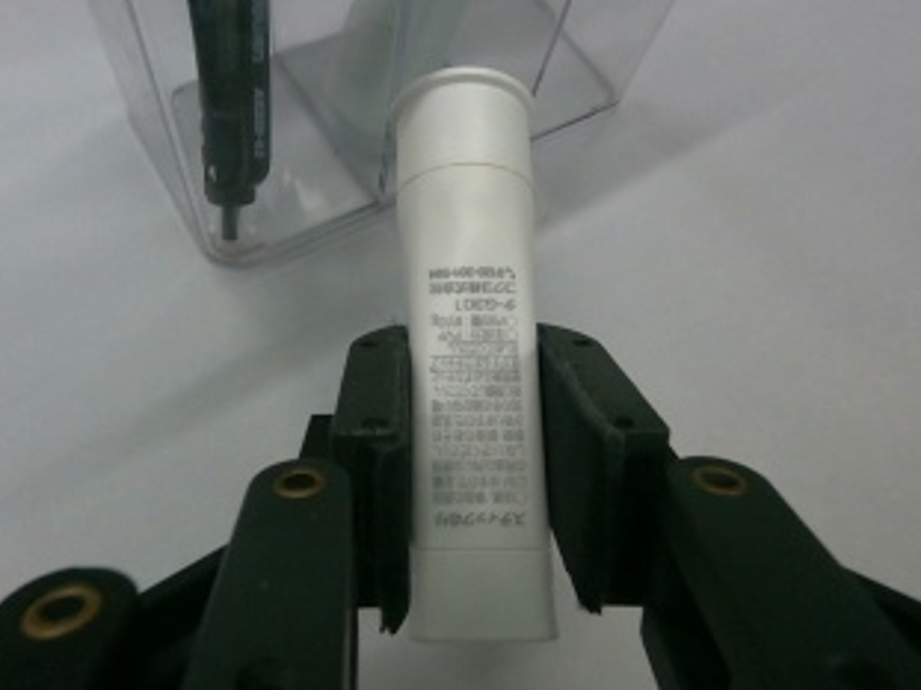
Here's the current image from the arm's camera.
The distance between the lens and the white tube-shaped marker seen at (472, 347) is 8.0 cm.
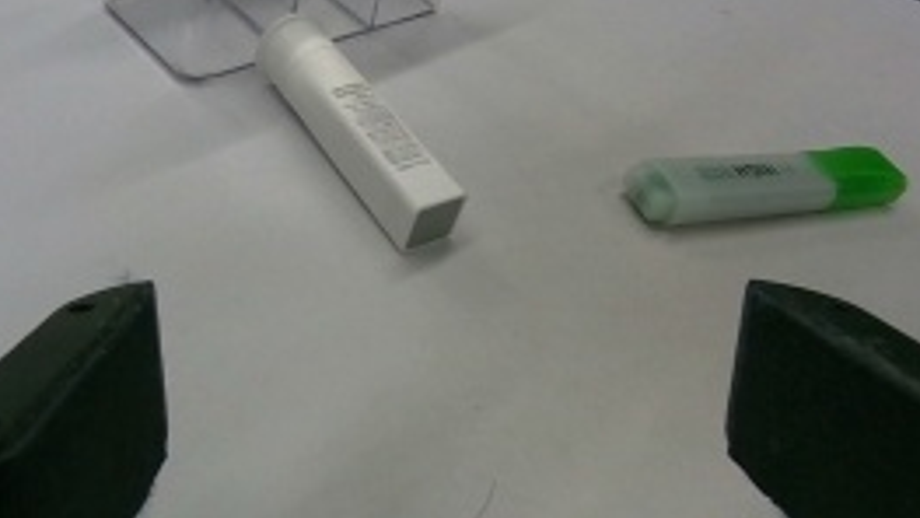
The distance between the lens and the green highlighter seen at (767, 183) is 26.6 cm.
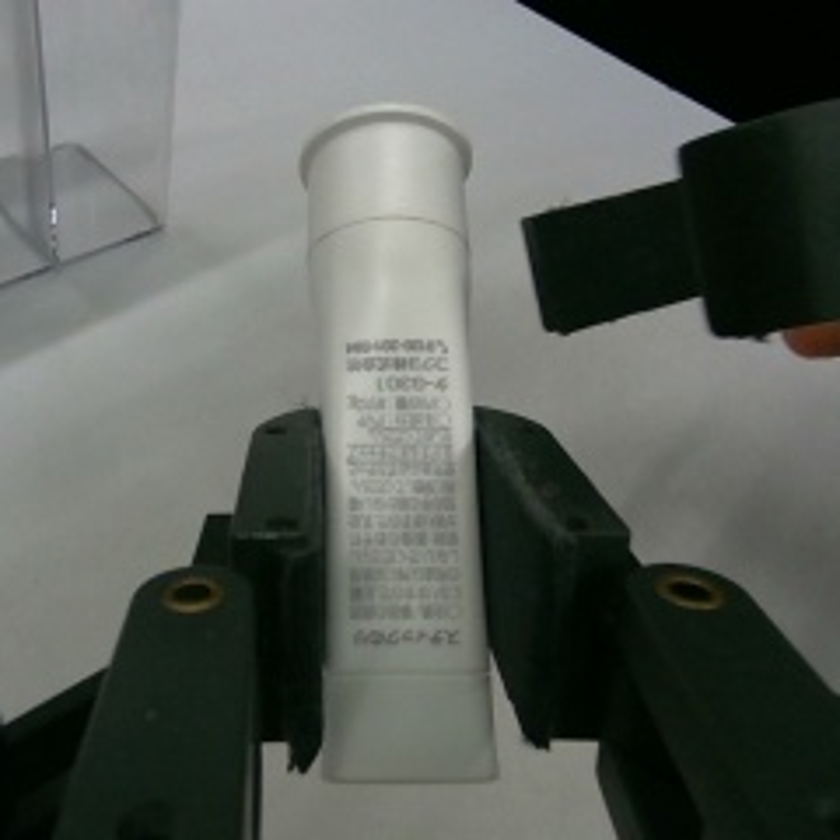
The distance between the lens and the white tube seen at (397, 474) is 8.4 cm.
